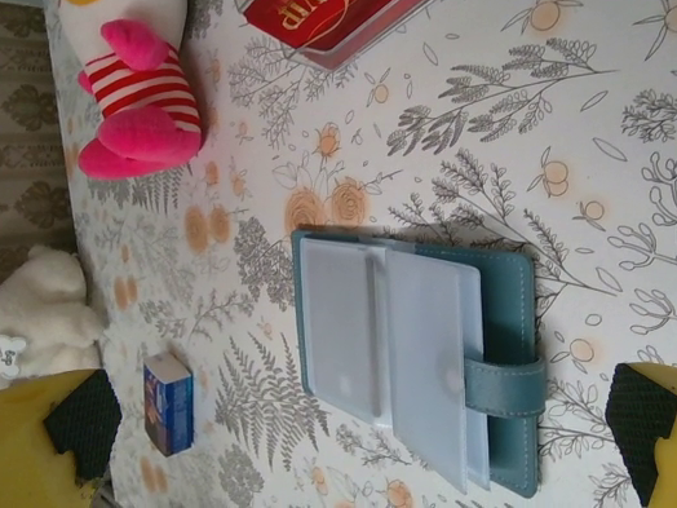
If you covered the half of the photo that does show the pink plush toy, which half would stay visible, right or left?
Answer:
right
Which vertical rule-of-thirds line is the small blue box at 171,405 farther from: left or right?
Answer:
right
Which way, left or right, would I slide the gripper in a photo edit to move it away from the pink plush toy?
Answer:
right
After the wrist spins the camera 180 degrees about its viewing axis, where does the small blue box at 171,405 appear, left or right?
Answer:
right
